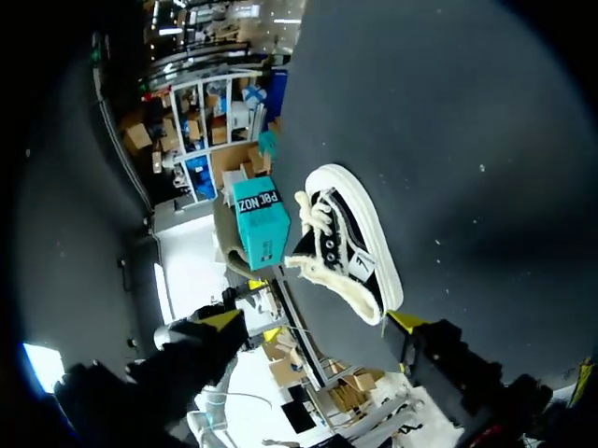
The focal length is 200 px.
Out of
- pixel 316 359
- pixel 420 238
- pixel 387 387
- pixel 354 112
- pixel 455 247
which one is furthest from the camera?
pixel 387 387

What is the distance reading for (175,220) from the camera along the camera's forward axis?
11.153 ft

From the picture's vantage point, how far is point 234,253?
210.3 centimetres

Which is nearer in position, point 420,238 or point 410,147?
point 410,147

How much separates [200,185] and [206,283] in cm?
185.1

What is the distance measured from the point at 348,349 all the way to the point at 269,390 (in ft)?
9.82

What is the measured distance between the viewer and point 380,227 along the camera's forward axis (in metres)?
0.27

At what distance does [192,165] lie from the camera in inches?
103.12

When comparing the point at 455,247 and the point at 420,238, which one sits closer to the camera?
the point at 455,247

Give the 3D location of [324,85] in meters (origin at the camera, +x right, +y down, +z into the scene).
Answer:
(0.022, -0.268, 0.265)

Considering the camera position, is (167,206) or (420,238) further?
(167,206)

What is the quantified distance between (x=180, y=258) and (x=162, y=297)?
3.035 ft

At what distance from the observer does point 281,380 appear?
1.51m

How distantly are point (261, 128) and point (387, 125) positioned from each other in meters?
2.47

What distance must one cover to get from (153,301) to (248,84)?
3.92 m

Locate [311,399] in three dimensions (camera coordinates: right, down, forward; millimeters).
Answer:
(-6, 2471, 2275)

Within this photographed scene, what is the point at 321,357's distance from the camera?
5.068 ft

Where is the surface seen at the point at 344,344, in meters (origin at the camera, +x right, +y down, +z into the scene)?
(0.095, 0.312, 0.510)

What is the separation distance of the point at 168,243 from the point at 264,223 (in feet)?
13.35

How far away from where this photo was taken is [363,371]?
1613 mm

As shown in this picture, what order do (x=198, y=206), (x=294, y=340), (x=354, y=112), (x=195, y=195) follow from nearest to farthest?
(x=354, y=112) < (x=294, y=340) < (x=195, y=195) < (x=198, y=206)

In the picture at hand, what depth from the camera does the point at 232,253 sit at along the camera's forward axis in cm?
206.0

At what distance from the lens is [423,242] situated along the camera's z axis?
0.679ft
